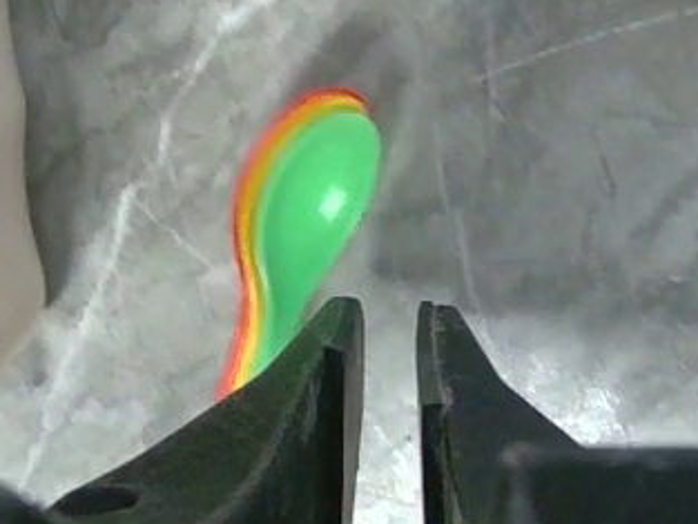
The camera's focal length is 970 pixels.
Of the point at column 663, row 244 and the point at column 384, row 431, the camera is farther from the point at column 384, row 431.
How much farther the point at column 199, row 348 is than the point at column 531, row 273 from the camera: 25 millimetres.
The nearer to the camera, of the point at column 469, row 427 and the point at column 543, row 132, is the point at column 469, row 427.
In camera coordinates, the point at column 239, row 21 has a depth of 154 millimetres.
